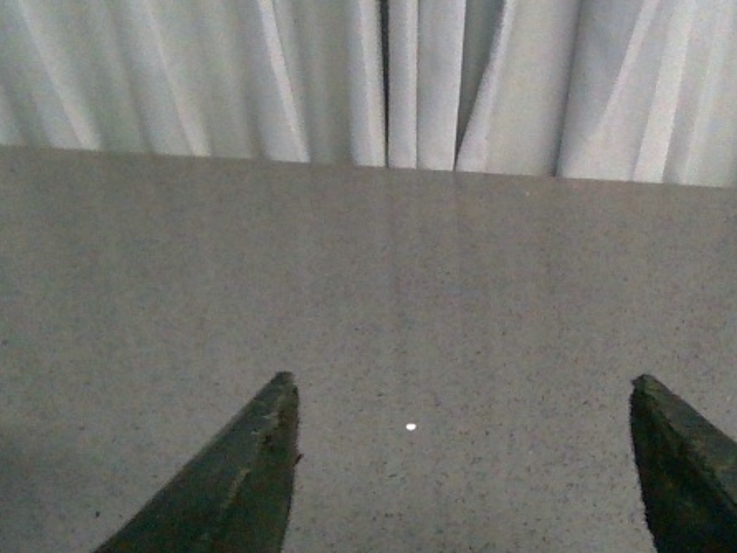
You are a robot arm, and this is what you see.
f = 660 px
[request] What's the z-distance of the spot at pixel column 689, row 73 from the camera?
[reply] around 54cm
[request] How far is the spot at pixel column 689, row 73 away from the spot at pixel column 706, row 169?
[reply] around 11cm
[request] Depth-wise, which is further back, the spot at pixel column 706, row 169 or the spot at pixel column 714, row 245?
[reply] the spot at pixel column 706, row 169
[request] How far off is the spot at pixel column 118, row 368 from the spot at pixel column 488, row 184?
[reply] around 37cm
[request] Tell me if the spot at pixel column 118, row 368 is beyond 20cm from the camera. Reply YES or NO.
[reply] YES
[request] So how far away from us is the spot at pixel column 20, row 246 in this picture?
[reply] around 59cm
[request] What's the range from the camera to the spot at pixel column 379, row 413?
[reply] around 40cm
